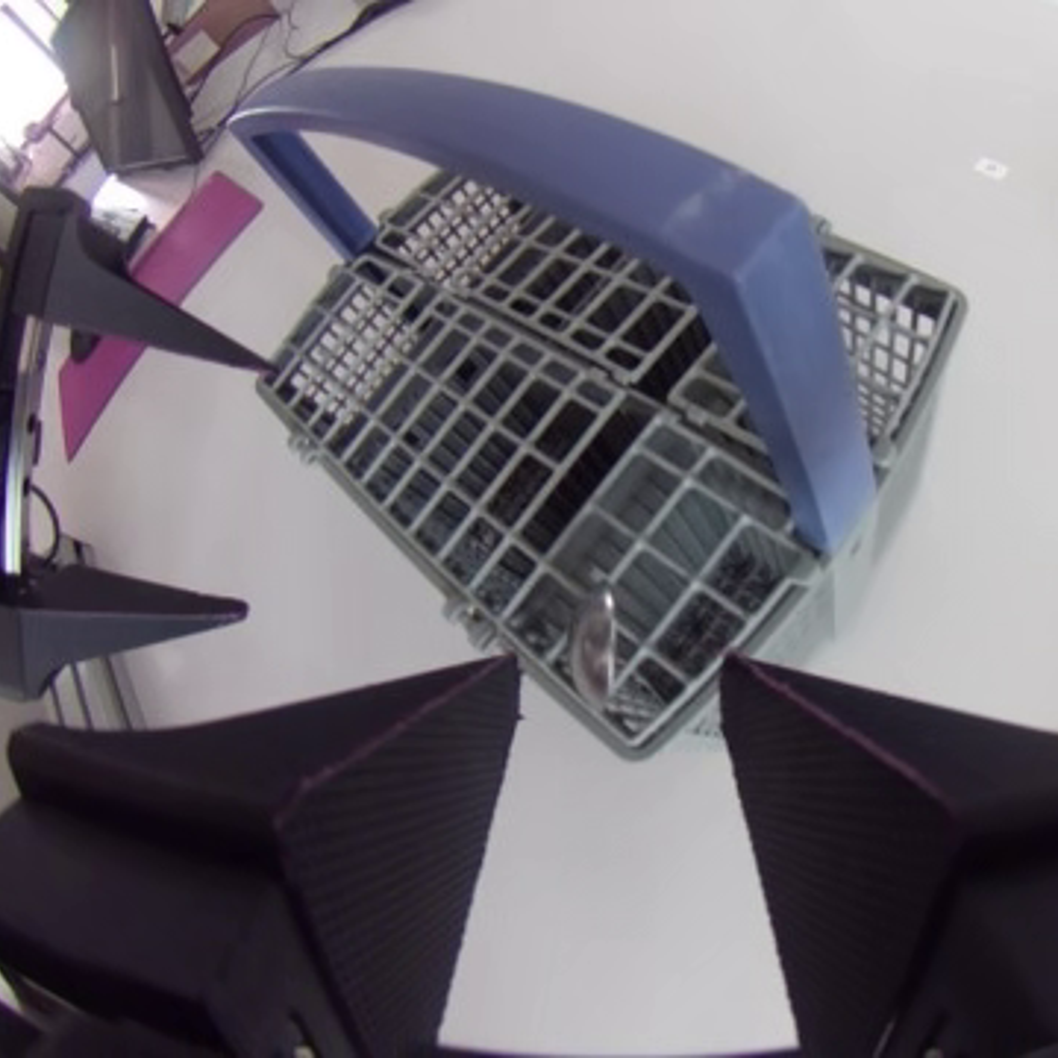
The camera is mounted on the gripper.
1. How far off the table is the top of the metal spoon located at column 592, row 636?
It reaches 13 centimetres.
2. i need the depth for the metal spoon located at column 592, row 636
Around 14 centimetres.
